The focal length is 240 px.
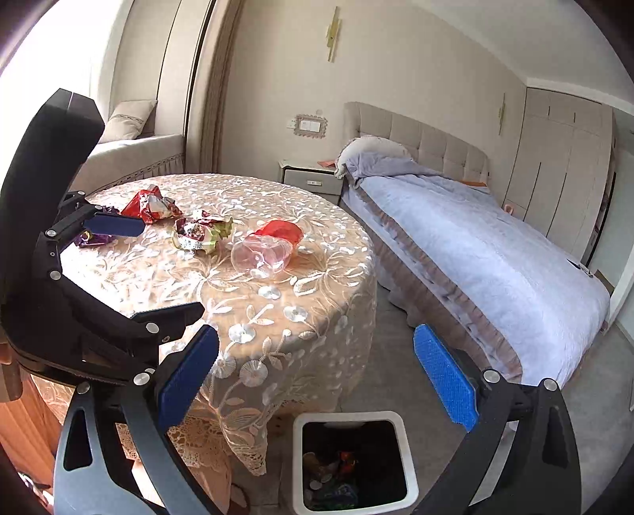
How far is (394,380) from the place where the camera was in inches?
30.21

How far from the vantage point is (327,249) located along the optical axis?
37.8 cm

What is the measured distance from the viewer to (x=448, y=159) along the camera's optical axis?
207.1 centimetres

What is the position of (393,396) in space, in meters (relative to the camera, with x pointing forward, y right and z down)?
(0.706, 0.260, 0.460)

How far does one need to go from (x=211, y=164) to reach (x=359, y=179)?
1.11 m

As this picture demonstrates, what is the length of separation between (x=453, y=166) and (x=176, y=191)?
98.70 inches

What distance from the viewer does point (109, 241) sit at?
0.944 feet

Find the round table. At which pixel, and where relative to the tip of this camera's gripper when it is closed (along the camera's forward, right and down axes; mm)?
(277, 300), offset (122, -42, 6)

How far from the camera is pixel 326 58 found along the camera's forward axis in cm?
151.2

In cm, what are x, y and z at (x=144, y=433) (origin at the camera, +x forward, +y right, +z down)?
(3.9, -4.5, 4.5)

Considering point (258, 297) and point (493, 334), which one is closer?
point (258, 297)

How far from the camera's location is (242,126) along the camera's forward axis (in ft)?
5.60

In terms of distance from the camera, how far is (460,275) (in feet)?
2.37

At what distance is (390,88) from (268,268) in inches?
88.33

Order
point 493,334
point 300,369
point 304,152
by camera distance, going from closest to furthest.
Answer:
point 300,369 < point 493,334 < point 304,152

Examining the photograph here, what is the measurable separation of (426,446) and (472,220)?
3.209 feet

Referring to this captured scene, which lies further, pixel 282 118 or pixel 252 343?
pixel 282 118

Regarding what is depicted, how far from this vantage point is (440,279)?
809 millimetres
